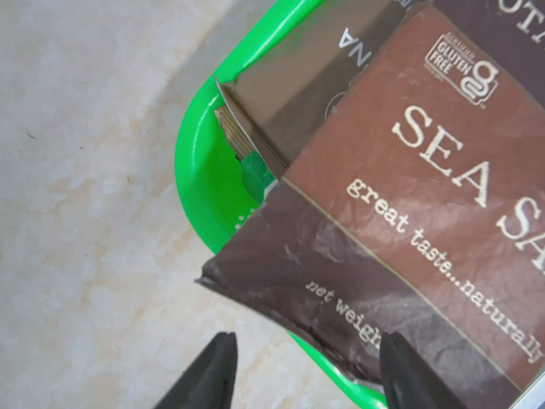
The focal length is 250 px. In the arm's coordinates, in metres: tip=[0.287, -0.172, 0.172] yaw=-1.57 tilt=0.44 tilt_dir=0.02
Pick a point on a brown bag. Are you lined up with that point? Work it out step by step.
Brown bag: pixel (451, 216)
Where the gripper would land: (300, 319)
Offset right in the picture ≈ 0.066 m
Offset up in the picture ≈ 0.041 m
Picture right, in the arm's axes = (cos(yaw), sin(yaw)) = (cos(-1.57), sin(-1.57)) = (0.001, -1.000)
Picture up, in the arm's axes = (-sin(yaw), cos(yaw)) = (1.000, 0.001)
Move = offset right × picture right + offset up × picture up = 0.066 × (0.001, -1.000) + 0.041 × (1.000, 0.001) = (0.041, -0.066) m
Target = tip + move = (0.287, -0.172) + (0.041, -0.066) = (0.328, -0.238) m
Length of the move = √(0.041² + (-0.066)²) = 0.078 m
Lined up (within 0.02 m)? 0.078 ≥ 0.02, so no
